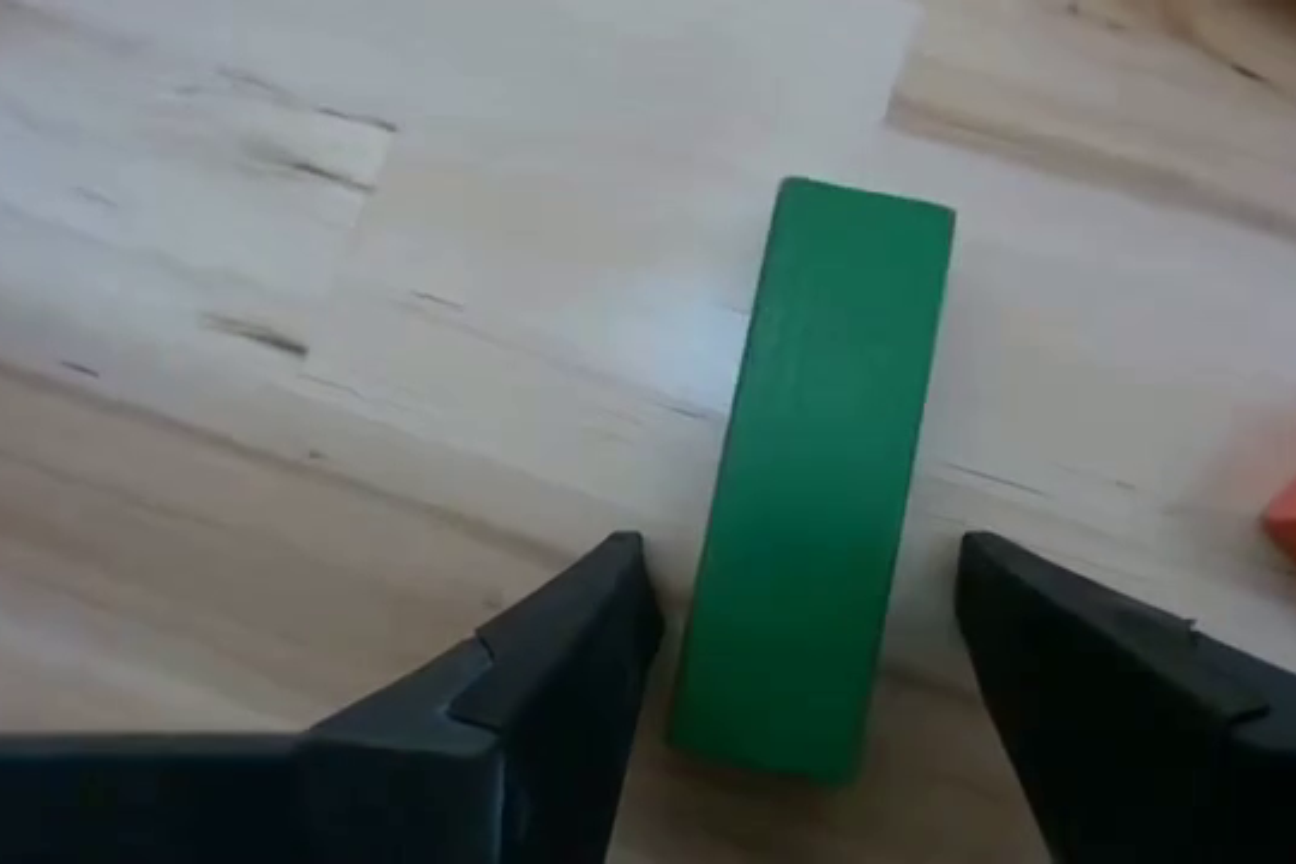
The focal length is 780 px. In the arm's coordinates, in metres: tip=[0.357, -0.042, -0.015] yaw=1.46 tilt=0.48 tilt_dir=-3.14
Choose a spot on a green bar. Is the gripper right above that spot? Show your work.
Green bar: pixel (819, 490)
Spot straight below the gripper: (820, 570)
Gap right in the picture: about 0.000 m
Gap up in the picture: about 0.010 m
Picture right, in the arm's axes = (cos(yaw), sin(yaw)) = (cos(1.46), sin(1.46)) = (0.111, 0.994)
Picture up, in the arm's axes = (-sin(yaw), cos(yaw)) = (-0.994, 0.111)
Move = gap right * picture right + gap up * picture up = 0.000 * (0.111, 0.994) + 0.010 * (-0.994, 0.111) = (-0.010, 0.001) m
New position = tip + move = (0.357, -0.042) + (-0.010, 0.001) = (0.347, -0.041) m
Distance to move = sqrt((-0.010)^2 + 0.001^2) = 0.010 m
Lined up (within 0.02 m)? 0.010 < 0.02, so yes
